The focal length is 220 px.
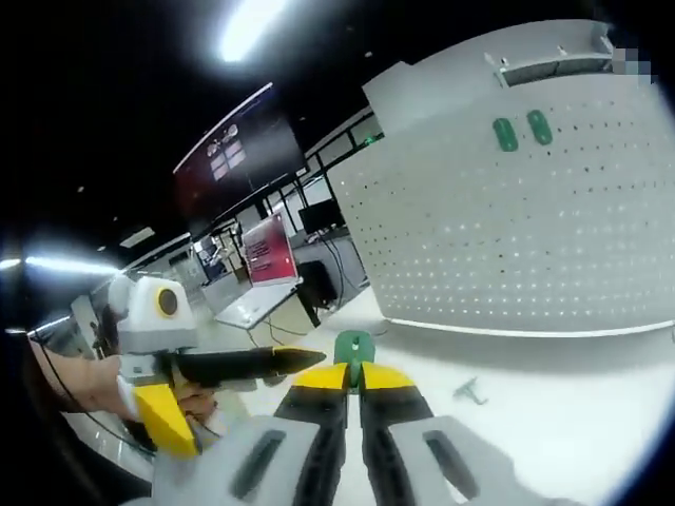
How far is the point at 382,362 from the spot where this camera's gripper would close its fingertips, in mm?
306

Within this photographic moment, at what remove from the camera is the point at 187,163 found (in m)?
0.668

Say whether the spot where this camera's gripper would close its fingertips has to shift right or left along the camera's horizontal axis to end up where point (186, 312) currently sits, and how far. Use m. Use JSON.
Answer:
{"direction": "left", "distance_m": 0.157}

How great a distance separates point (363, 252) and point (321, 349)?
0.839 feet

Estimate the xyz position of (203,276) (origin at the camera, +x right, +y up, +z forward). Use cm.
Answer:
(-342.0, -41.7, 432.5)

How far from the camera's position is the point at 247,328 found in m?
0.549

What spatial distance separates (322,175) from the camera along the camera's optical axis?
15.450ft

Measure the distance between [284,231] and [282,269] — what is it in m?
0.139

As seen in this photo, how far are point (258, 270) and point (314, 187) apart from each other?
4456 mm

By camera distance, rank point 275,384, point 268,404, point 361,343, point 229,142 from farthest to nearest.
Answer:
point 229,142
point 275,384
point 268,404
point 361,343

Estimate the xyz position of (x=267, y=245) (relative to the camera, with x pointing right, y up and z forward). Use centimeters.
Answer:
(-31.0, 5.0, 78.6)

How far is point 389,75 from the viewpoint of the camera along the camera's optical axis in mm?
2156

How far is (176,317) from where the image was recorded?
141 millimetres

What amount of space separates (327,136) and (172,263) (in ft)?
14.926

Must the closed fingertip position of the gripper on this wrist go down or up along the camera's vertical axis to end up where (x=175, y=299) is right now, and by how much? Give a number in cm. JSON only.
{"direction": "up", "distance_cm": 2.0}

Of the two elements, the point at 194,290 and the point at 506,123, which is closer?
the point at 506,123

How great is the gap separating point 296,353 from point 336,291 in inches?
101.37

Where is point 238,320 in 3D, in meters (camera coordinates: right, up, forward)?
(-0.348, -0.194, 0.611)

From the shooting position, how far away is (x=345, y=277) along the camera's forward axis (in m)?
2.706

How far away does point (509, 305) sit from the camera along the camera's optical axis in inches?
11.24

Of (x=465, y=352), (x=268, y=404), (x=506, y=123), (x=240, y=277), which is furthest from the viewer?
(x=240, y=277)

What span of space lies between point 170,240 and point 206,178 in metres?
5.070

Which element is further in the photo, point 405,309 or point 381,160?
point 405,309

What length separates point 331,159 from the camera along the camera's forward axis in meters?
4.303

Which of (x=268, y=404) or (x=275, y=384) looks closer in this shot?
(x=268, y=404)

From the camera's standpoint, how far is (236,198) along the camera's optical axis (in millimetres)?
661

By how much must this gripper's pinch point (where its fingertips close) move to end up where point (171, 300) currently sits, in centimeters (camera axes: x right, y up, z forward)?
(-16.2, 2.0, 1.2)
